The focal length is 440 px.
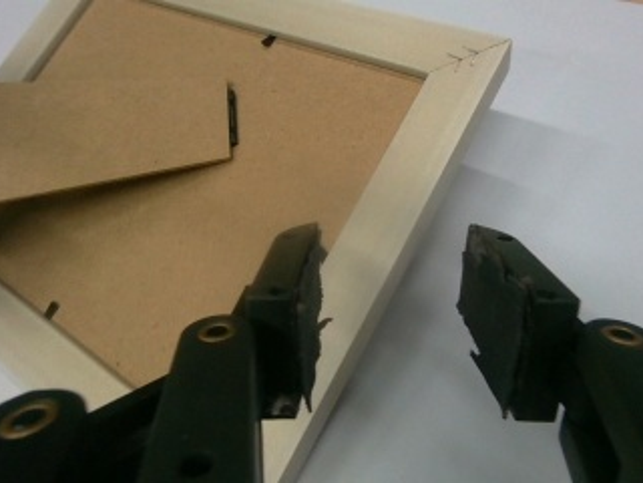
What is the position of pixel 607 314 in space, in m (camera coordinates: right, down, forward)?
(0.110, 0.028, 0.161)

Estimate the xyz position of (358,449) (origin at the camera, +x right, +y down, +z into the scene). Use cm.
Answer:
(1.4, 7.5, 15.6)

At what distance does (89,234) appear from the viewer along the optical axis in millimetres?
189

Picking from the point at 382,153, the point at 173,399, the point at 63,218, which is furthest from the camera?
the point at 63,218

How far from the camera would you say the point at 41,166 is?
0.175 meters

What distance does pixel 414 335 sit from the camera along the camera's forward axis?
0.172m

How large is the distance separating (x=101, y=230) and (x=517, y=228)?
0.582ft

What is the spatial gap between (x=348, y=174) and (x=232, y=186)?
48 millimetres

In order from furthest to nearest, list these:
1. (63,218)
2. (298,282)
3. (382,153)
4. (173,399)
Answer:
(63,218) > (382,153) > (298,282) > (173,399)

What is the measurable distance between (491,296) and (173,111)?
15.0 cm

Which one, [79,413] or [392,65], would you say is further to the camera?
[392,65]

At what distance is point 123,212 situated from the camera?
188 millimetres

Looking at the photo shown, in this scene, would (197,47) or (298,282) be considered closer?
(298,282)

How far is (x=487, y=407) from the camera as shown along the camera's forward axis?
0.154 m

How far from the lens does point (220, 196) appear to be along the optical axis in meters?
0.177

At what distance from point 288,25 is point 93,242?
0.123m

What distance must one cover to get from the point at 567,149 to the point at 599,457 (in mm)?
180

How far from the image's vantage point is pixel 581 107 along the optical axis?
21.2 cm

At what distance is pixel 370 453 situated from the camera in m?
0.154

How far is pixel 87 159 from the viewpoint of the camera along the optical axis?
0.576 ft

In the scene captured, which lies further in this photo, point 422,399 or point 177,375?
point 422,399

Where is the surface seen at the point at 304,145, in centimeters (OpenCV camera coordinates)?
(-0.6, -3.7, 17.1)

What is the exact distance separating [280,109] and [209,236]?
2.30 inches
